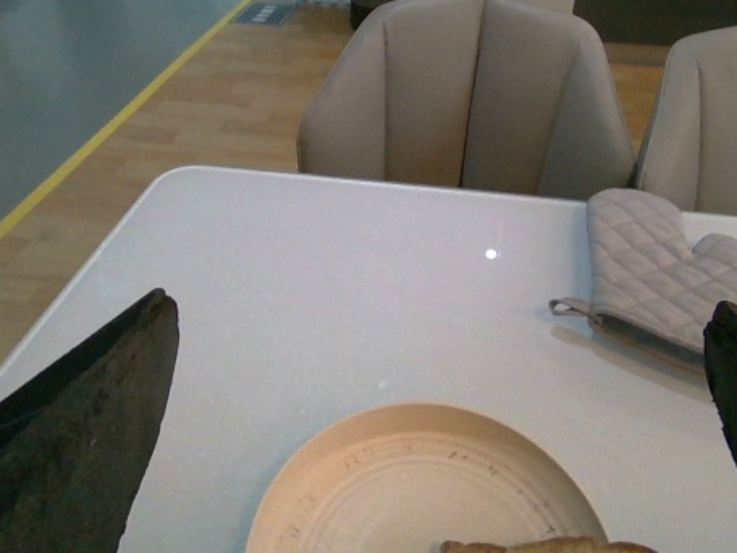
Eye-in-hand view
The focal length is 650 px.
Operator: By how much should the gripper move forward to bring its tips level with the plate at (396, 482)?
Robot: 205 millimetres
